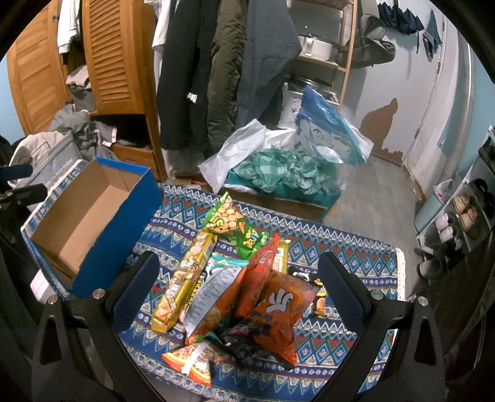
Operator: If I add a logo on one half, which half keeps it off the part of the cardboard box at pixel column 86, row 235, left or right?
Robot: right
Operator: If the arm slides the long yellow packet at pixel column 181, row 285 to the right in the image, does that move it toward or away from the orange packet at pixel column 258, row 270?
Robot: toward
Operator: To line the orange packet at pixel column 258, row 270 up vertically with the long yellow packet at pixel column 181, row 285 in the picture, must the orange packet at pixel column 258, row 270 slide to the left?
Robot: yes
